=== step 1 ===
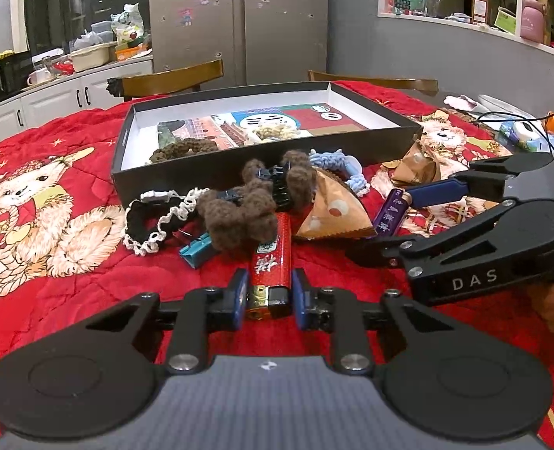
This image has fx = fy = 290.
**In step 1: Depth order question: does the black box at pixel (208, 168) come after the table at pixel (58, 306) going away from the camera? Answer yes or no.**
Yes

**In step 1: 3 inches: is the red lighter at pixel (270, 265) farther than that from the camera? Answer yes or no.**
Yes

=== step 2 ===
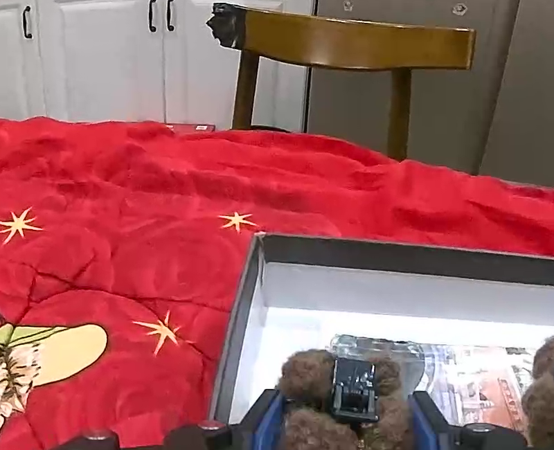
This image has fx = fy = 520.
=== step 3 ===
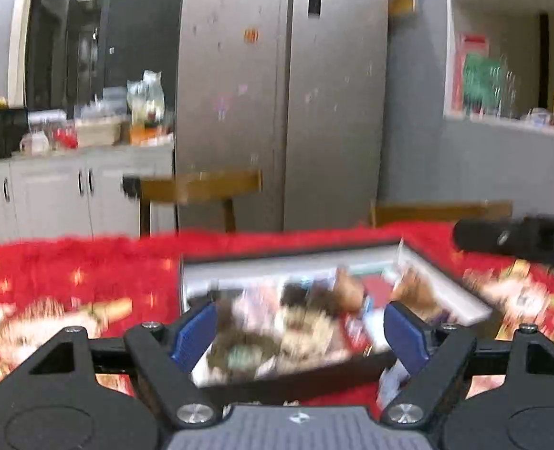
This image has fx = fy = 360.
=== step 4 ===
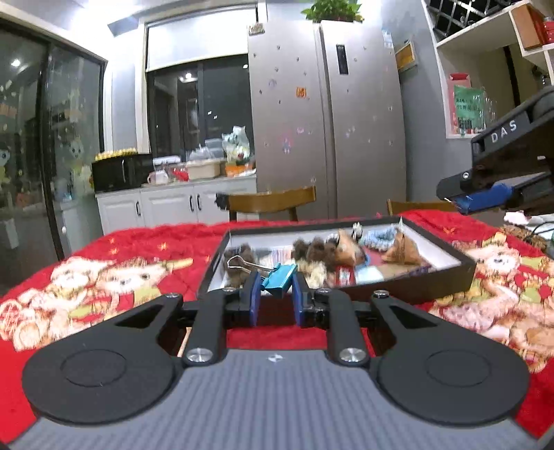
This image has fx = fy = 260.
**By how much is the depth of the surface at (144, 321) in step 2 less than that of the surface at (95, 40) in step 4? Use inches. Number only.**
50.0

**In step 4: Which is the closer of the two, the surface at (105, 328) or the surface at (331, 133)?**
surface at (105, 328)

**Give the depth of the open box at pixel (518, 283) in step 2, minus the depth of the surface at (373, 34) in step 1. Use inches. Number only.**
-35.4

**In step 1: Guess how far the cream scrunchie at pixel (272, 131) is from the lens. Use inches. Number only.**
12.2

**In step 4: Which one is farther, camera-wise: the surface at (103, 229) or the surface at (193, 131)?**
surface at (193, 131)

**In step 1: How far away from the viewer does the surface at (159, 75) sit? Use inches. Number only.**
36.8

